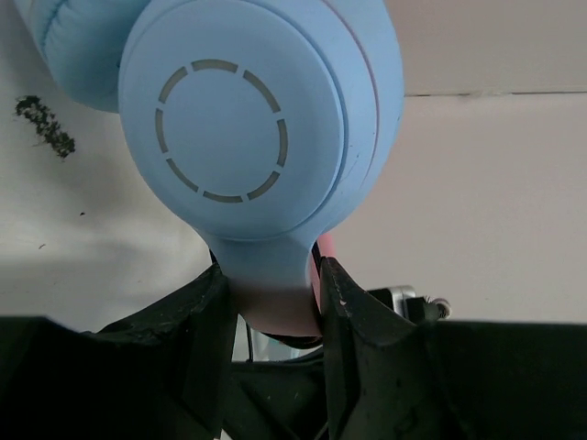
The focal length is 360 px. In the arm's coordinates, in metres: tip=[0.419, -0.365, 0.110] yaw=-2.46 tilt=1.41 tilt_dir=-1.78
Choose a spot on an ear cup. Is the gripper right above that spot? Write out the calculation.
Ear cup: at (80, 36)
Going straight down, the gripper lands at: (91, 249)
Error right in the picture ≈ -0.044 m
Error up in the picture ≈ 0.078 m
Picture right, in the arm's axes = (cos(yaw), sin(yaw)) = (cos(-2.46), sin(-2.46)) = (-0.777, -0.630)
Picture up, in the arm's axes = (-sin(yaw), cos(yaw)) = (0.630, -0.777)
Move = error right × picture right + error up × picture up = -0.044 × (-0.777, -0.630) + 0.078 × (0.630, -0.777) = (0.083, -0.033) m
New position = tip + move = (0.419, -0.365) + (0.083, -0.033) = (0.502, -0.398) m
Length of the move = √(0.083² + (-0.033)²) = 0.089 m
Lined up (within 0.02 m)? 0.089 ≥ 0.02, so no
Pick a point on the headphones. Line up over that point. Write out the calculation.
Headphones: at (260, 107)
Going straight down, the gripper lands at: (91, 249)
Error right in the picture ≈ -0.056 m (measured parallel to the ground, though from here the point appears right of the landing spot)
Error up in the picture ≈ 0.057 m
Picture right, in the arm's axes = (cos(yaw), sin(yaw)) = (cos(-2.46), sin(-2.46)) = (-0.777, -0.630)
Picture up, in the arm's axes = (-sin(yaw), cos(yaw)) = (0.630, -0.777)
Move = error right × picture right + error up × picture up = -0.056 × (-0.777, -0.630) + 0.057 × (0.630, -0.777) = (0.079, -0.009) m
New position = tip + move = (0.419, -0.365) + (0.079, -0.009) = (0.498, -0.374) m
Length of the move = √(0.079² + (-0.009)²) = 0.080 m
Lined up before the move (within 0.02 m)? 0.080 ≥ 0.02, so no
